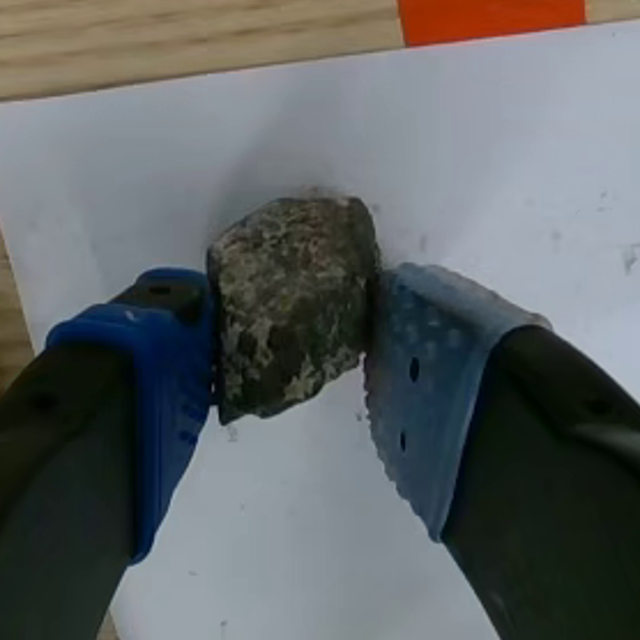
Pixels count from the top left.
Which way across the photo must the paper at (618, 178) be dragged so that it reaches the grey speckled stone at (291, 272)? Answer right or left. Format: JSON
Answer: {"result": "left"}
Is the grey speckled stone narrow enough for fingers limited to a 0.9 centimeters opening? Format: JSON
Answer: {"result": false}
